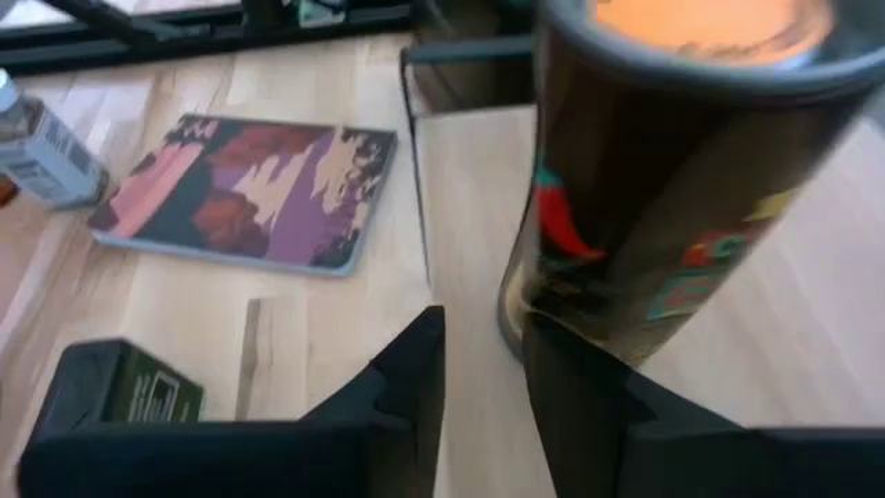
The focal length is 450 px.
Question: is the orange-topped jar at pixel [664, 165] more right than the gripper fingers
Answer yes or no.
Answer: Yes.

Question: Camera distance of the orange-topped jar at pixel [664, 165]?
Answer: 6.0 cm.

